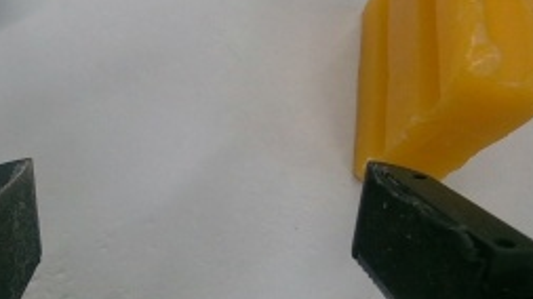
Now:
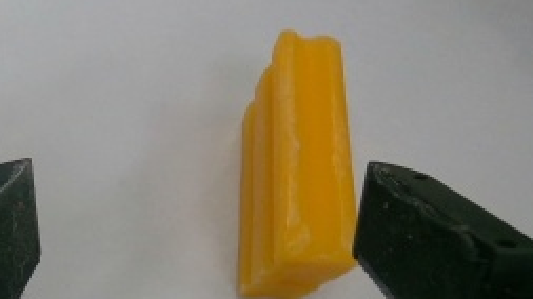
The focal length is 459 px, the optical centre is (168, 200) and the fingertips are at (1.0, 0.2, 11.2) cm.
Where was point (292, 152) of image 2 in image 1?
out of view
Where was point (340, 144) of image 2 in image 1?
out of view
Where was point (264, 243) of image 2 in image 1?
[418, 89]
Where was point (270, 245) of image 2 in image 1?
[434, 82]
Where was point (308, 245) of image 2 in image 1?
[497, 68]
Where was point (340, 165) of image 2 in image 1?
out of view
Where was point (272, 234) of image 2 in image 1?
[438, 69]
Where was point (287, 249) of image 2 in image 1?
[471, 70]
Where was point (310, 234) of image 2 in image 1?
[501, 56]
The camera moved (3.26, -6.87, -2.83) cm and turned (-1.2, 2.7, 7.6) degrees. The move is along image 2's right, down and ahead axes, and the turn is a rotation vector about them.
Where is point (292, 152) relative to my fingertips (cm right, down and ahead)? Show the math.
In image 1: out of view, so can't triangulate
Depth by eye ≈ 17.8 cm
Right of the camera = (x − centre x) × depth / focal length = (292 − 168) × 17.8 / 459 = 4.8 cm
Down from the camera = (y − centre y) × depth / focal length = (152 − 200) × 17.8 / 459 = -1.9 cm
Offset = (right, down, depth) − fingertips = (4.8, -1.9, 17.8) − (1.0, 0.2, 11.2) = (3.8, -2.1, 6.6) cm
Between the fingers? no
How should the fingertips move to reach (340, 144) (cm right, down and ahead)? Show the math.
In image 1: out of view, so can't triangulate
Depth by eye ≈ 18.3 cm
Right of the camera = (x − centre x) × depth / focal length = (340 − 168) × 18.3 / 459 = 6.9 cm
Down from the camera = (y − centre y) × depth / focal length = (144 − 200) × 18.3 / 459 = -2.2 cm
Offset = (right, down, depth) − fingertips = (6.9, -2.2, 18.3) − (1.0, 0.2, 11.2) = (5.9, -2.4, 7.1) cm
Between the fingers? no
